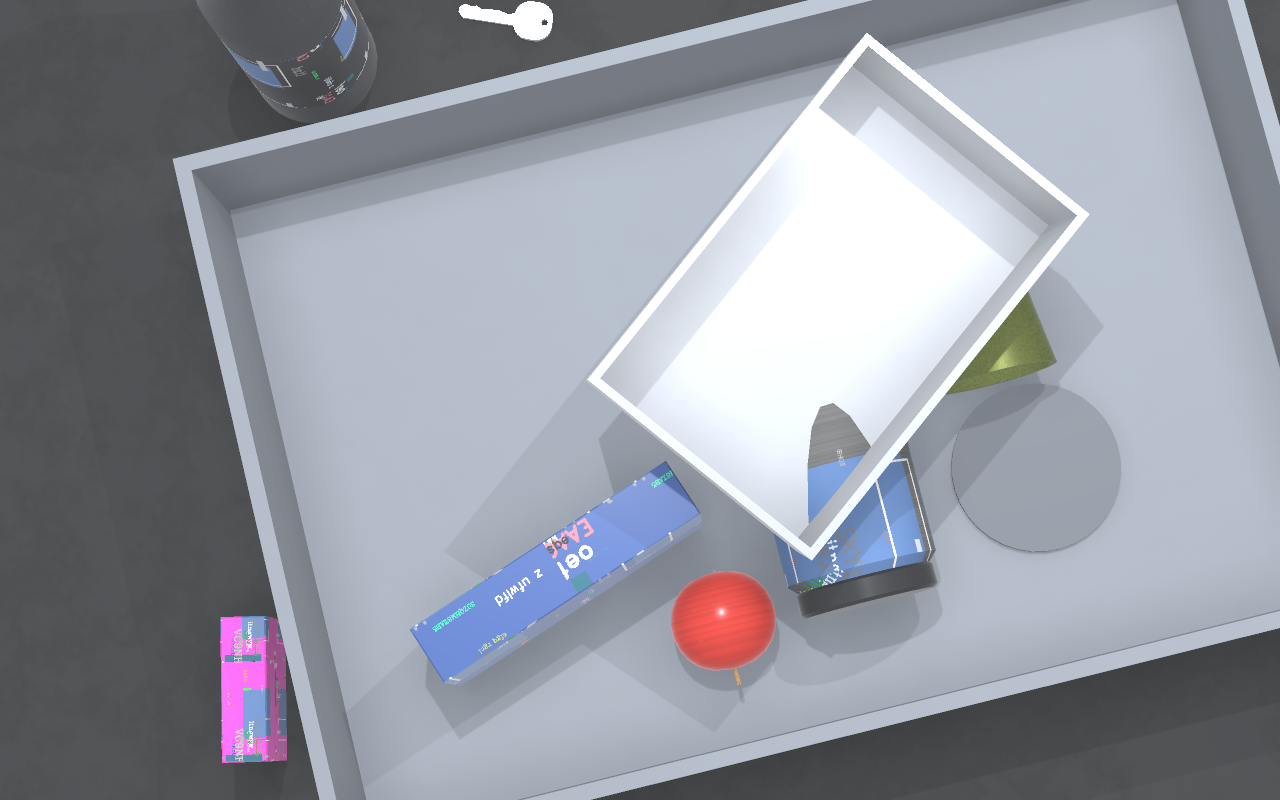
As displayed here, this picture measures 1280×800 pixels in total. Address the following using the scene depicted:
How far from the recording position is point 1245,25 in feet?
4.90

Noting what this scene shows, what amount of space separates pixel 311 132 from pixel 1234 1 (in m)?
0.52

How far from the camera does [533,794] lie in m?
1.57

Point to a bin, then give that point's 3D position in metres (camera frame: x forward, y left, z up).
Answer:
(837, 292), at (1.505, -0.110, 0.060)

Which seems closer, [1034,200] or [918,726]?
[1034,200]

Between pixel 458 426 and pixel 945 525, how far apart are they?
0.963 feet

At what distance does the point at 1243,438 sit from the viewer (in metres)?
1.58

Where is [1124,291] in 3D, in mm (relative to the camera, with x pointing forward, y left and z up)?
(1595, -287, 64)

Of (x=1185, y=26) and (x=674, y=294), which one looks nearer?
(x=674, y=294)

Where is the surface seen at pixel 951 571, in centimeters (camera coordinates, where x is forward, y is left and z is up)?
(157.8, -18.3, -10.1)

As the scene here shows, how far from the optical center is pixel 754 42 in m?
1.53

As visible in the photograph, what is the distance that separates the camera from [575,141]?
5.305ft

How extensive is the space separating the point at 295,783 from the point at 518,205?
36.7 cm

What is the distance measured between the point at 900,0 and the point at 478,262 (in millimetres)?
297

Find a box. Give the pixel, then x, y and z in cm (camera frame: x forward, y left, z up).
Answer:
[558, 576], at (148.8, 4.5, -9.8)

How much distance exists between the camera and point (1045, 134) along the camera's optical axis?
160.8 centimetres

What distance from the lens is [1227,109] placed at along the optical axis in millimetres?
1557

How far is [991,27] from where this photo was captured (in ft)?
5.31

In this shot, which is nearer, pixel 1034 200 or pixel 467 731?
pixel 1034 200
